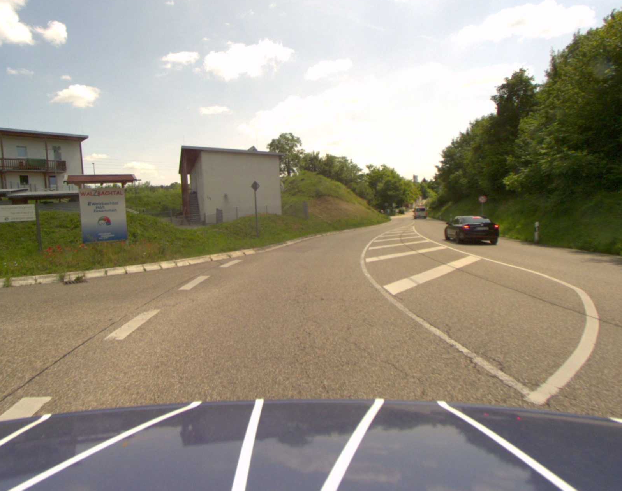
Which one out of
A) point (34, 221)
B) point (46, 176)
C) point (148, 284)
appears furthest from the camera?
point (46, 176)

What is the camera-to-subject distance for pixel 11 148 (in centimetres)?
2979

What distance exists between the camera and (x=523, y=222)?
25325 mm

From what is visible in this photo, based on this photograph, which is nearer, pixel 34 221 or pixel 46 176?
pixel 34 221

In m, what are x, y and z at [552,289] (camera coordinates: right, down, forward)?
(5.55, 0.99, 9.41)

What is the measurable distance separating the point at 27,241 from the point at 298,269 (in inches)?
352

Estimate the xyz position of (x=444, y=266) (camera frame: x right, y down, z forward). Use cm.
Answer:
(438, 67, 1296)

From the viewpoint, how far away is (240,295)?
735 centimetres

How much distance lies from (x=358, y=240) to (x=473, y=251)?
8835 mm

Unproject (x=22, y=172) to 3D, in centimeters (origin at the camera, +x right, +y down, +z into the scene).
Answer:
(-2834, -706, 3044)

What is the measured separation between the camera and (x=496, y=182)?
34792 millimetres

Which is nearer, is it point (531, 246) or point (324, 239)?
point (531, 246)

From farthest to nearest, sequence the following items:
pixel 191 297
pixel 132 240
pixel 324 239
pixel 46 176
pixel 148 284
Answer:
pixel 46 176 > pixel 324 239 > pixel 132 240 > pixel 148 284 > pixel 191 297

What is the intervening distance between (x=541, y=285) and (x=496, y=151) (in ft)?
92.0

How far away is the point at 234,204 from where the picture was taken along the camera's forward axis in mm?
29675

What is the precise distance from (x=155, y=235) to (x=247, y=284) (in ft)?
23.1

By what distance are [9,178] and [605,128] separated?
146ft

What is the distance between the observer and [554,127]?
2492 cm

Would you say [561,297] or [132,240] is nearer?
[561,297]

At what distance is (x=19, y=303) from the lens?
620cm

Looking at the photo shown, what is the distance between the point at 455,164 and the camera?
207 feet

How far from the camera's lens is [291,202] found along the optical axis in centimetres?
4046

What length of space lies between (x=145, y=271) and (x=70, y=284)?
6.14ft
